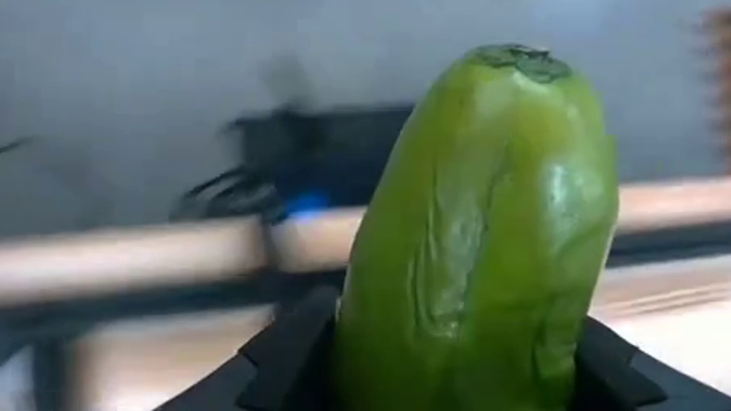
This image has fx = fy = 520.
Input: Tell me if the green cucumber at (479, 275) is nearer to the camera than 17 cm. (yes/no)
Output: yes
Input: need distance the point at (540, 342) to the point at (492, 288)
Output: 1.1 cm
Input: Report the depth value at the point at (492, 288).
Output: 7.0 cm
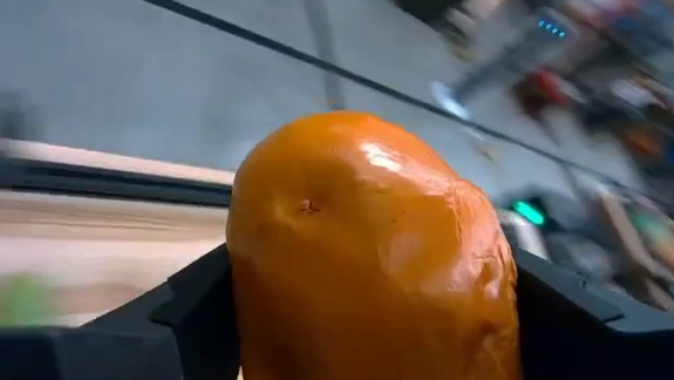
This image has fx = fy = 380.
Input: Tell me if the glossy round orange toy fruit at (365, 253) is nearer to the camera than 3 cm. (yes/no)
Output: no
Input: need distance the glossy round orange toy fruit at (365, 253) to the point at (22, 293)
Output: 30.5 cm
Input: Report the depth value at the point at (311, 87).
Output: 198.5 cm
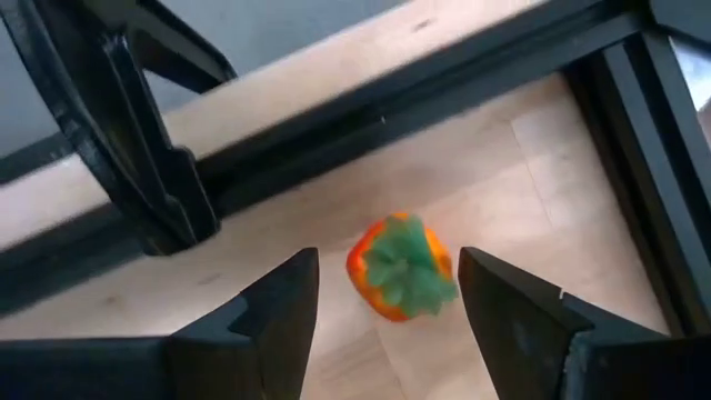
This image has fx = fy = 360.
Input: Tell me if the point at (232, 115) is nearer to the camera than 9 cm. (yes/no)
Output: no
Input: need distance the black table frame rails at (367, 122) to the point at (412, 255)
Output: 4.8 cm
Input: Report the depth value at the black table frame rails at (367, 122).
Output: 12.3 cm
